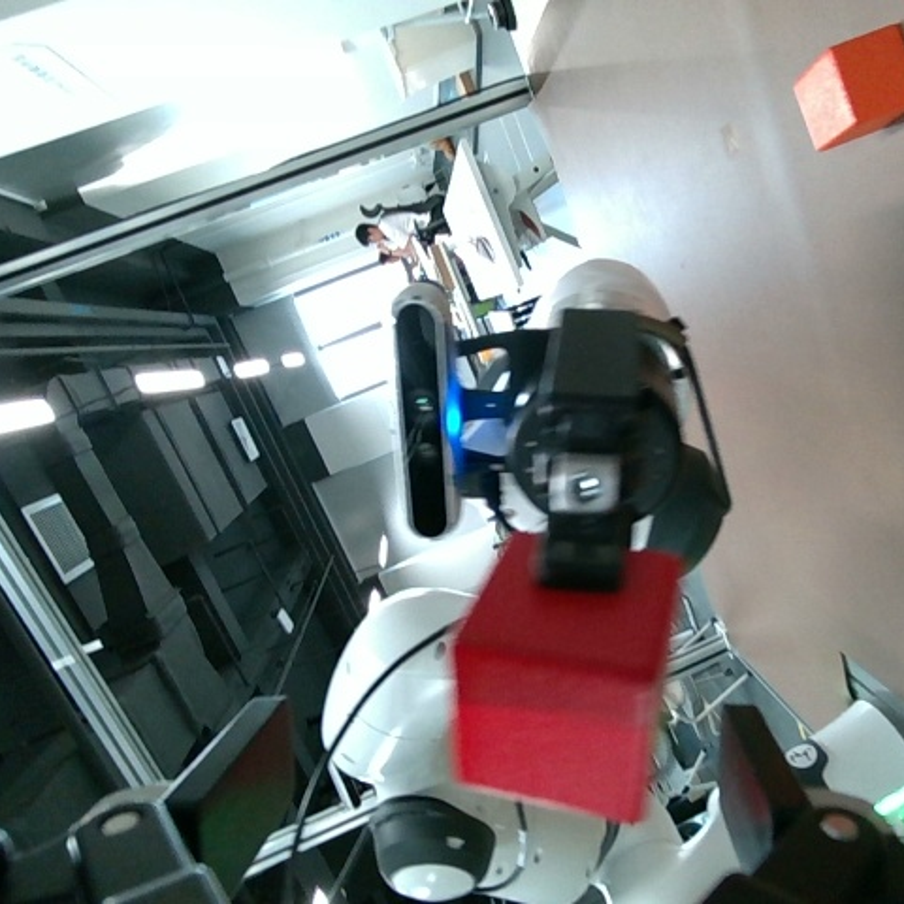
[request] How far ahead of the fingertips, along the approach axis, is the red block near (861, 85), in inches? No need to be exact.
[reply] around 12 inches
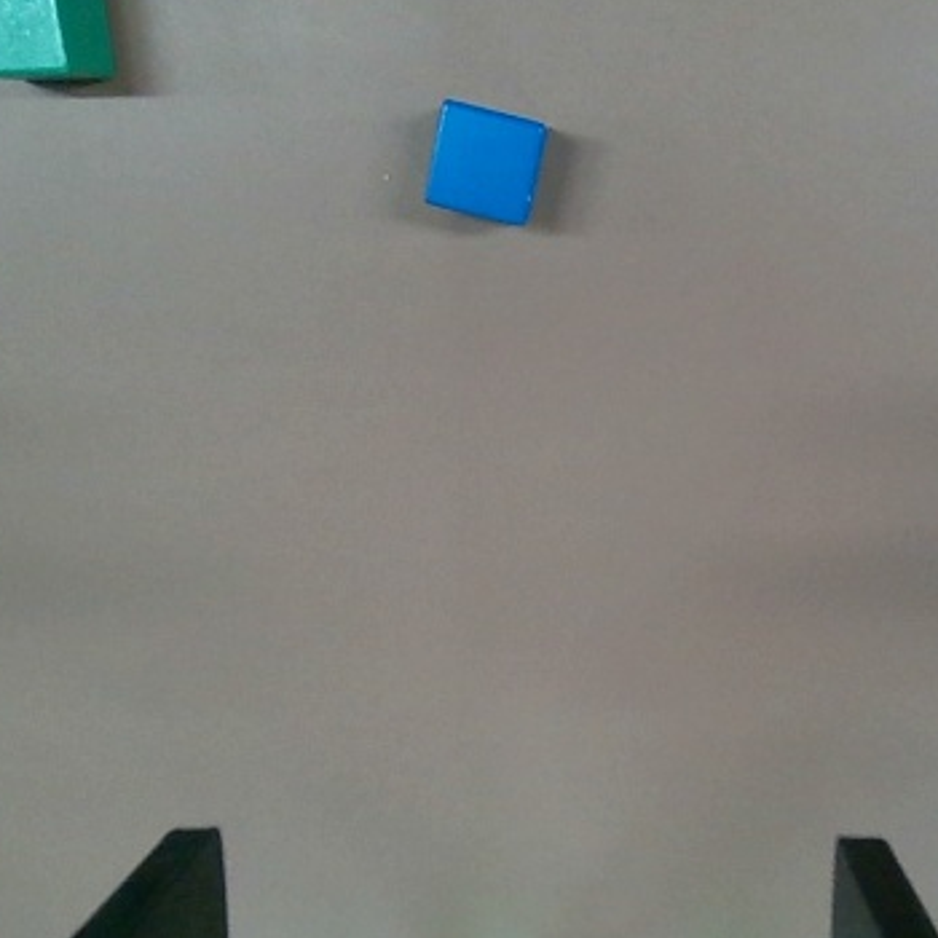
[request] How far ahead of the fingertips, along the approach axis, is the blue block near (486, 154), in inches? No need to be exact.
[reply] around 14 inches
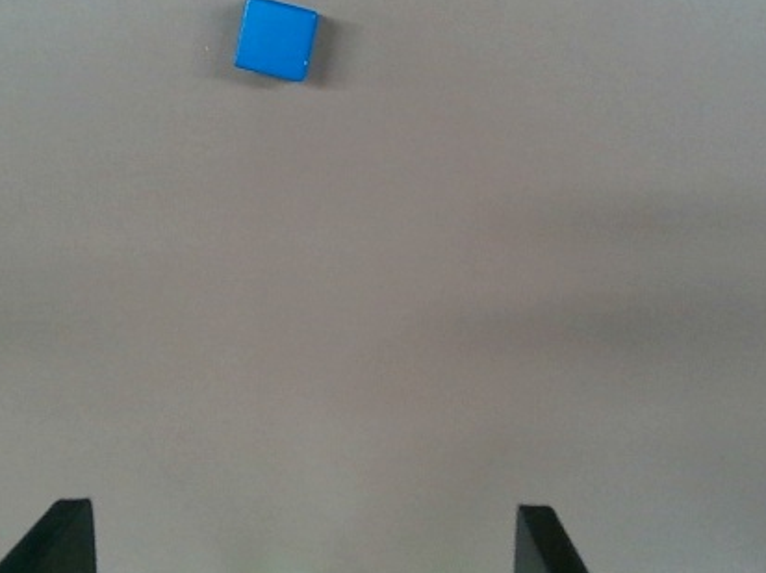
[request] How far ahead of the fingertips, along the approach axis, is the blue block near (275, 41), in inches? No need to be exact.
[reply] around 14 inches
